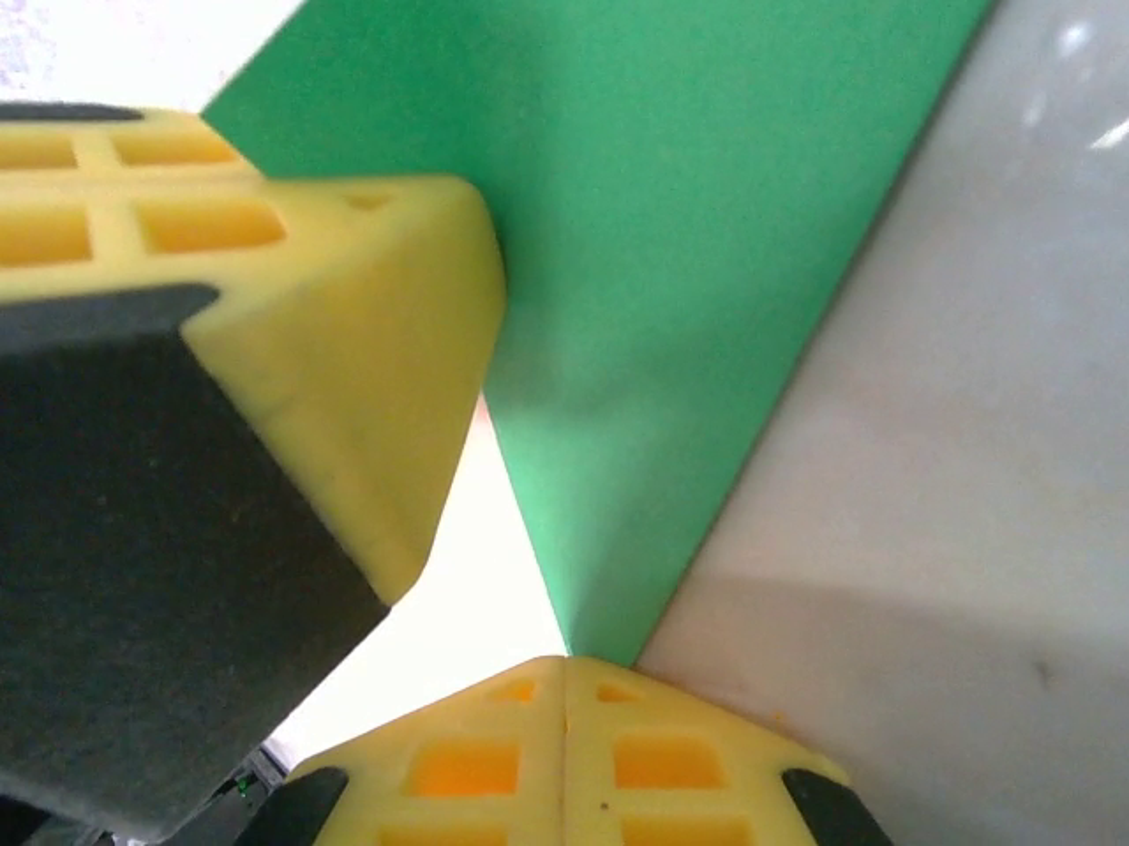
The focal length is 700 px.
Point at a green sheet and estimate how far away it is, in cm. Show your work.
Location: (683, 163)
Opposite edges: (264, 51), (804, 338)
Size in the image = √((804 - 264)² + (338 - 51)²) = 612 px
True size ≈ 4.9 cm
Distance from the camera = focal length · true size / size in the image = 700 · 4.9 / 612 = 5.6 cm
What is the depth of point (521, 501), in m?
0.093
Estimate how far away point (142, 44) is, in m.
0.144
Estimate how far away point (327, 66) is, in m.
0.057
